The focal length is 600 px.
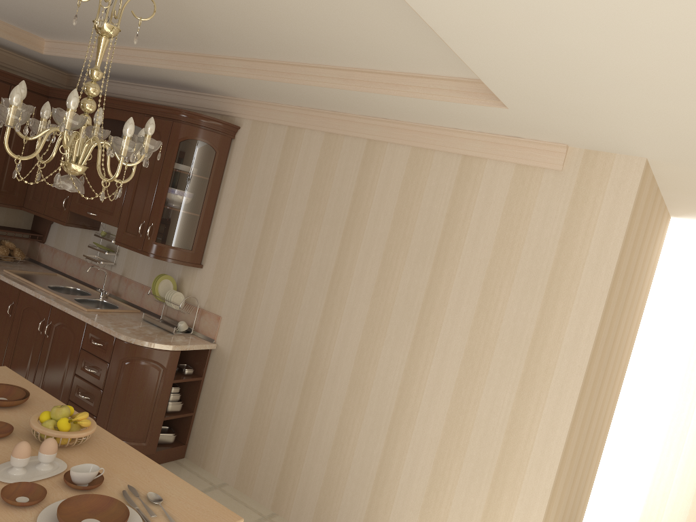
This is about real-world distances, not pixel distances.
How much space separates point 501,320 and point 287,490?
171 cm

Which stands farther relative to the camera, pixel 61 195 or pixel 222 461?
pixel 61 195

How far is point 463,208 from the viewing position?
3.28 m

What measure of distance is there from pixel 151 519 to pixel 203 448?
2.26m

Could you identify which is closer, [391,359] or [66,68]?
[391,359]

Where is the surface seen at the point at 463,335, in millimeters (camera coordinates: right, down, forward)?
(615, 397, 3217)

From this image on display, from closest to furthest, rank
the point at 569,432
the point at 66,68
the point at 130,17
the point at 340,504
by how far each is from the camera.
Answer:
the point at 569,432, the point at 130,17, the point at 340,504, the point at 66,68

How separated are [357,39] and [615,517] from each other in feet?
14.8

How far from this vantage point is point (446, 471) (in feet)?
10.5

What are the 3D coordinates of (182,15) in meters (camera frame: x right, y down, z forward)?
(-0.79, -1.17, 2.87)

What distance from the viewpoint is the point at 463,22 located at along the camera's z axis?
177cm

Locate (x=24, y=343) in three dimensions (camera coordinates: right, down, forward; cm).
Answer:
(-229, 58, 426)

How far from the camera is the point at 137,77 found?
14.5ft

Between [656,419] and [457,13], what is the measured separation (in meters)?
4.38

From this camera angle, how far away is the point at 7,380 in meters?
2.71

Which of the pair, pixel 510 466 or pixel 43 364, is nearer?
pixel 510 466

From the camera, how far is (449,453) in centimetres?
320

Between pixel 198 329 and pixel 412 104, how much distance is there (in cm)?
221

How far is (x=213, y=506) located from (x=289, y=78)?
2168mm

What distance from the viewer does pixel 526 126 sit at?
9.31 feet

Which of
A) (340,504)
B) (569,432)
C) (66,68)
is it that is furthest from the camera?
(66,68)

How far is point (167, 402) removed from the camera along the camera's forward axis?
386 cm

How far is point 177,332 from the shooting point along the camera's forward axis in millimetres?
4116
